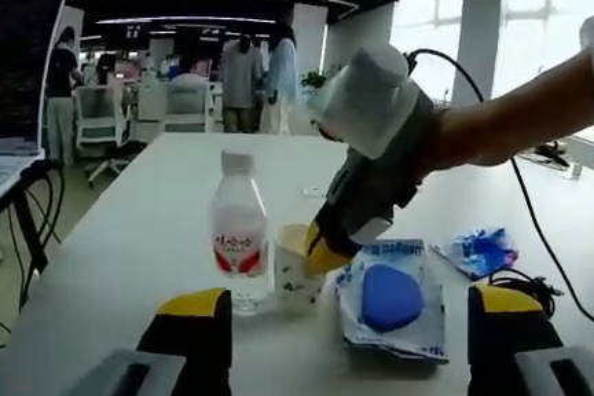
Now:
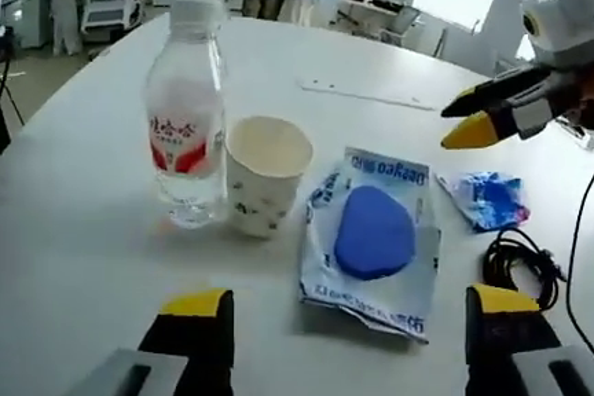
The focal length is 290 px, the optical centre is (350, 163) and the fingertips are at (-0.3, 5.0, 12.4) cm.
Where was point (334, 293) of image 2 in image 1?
[370, 339]
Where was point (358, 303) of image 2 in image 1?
[388, 343]
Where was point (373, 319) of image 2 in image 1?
[402, 351]
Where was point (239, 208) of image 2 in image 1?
[287, 287]
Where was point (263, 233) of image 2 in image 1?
[306, 308]
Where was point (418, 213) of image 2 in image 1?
[421, 277]
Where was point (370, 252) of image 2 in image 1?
[390, 308]
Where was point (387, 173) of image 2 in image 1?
[390, 252]
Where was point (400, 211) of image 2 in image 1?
[407, 278]
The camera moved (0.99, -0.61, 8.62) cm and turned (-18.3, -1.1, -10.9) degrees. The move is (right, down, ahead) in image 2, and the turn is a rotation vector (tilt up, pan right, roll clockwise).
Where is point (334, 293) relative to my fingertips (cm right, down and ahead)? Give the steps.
Same point in image 1: (370, 339)
Lens distortion: too large to triangulate
Depth ≈ 18.7 cm
Right of the camera ≈ -1.1 cm
Down from the camera ≈ 9.0 cm
Offset = (right, down, depth) - fingertips = (-1.1, 9.0, 18.7) - (-0.3, 5.0, 12.4) = (-0.8, 4.0, 6.3) cm
If I closed now, would that point be between the fingertips? no
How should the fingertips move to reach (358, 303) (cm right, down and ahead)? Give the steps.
Same point in image 1: (388, 343)
Lens distortion: too large to triangulate
Depth ≈ 18.6 cm
Right of the camera ≈ 0.6 cm
Down from the camera ≈ 9.8 cm
Offset = (right, down, depth) - fingertips = (0.6, 9.8, 18.6) - (-0.3, 5.0, 12.4) = (0.9, 4.8, 6.2) cm
If I closed now, would that point be between the fingertips? no
